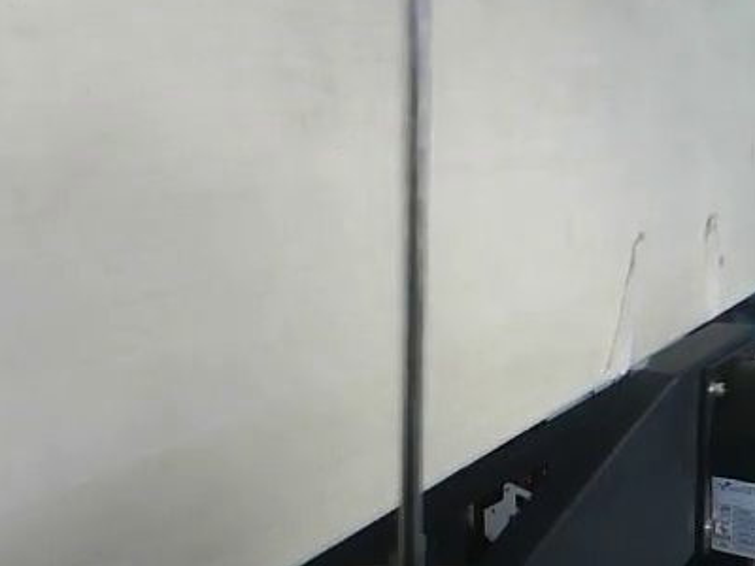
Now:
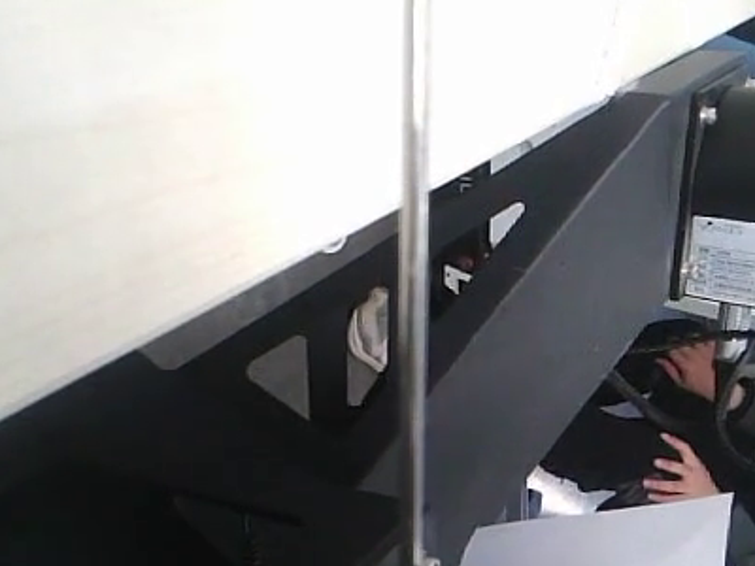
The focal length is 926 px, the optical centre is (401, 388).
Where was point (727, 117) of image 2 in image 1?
[736, 390]
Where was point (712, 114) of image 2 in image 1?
[721, 387]
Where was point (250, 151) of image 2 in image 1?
[284, 470]
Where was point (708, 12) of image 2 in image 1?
[721, 288]
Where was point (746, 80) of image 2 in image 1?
out of view
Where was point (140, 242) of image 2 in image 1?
[188, 555]
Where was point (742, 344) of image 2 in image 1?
out of view
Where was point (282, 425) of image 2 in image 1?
out of view
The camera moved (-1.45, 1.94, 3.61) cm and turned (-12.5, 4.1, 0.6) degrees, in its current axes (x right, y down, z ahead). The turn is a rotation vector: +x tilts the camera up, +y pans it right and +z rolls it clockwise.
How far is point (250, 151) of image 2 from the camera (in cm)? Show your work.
In image 1: (284, 470)
Lens distortion: small
With the camera's turn undone = (284, 470) rotated by (12.5, -4.1, -0.6) degrees = (215, 268)
Parallax in y = 268 - 151 = 117 px
Pixels from centre = 268 - 388 = -120 px
Depth = (focal length * move down - pixels from centre * move ahead) / parallax = (926 * 1.94 - (-120) * 3.61) / 117 = (1796.44 - (-433.2)) / 117 = 2229.64 / 117 = 19.1 cm
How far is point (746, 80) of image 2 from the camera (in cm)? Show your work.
In image 1: out of view, so can't triangulate
Estimated depth ~ 43.8 cm
